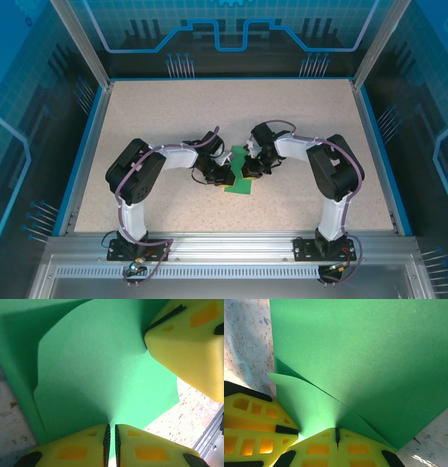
How far is the sheet at <95, 369> from me, looking through this camera in cm? Just the number. 7.5
how far should the hand go to the side and up or down to be in front of the sheet at <95, 369>
I need it in cm. left by 0.7, up by 3.7
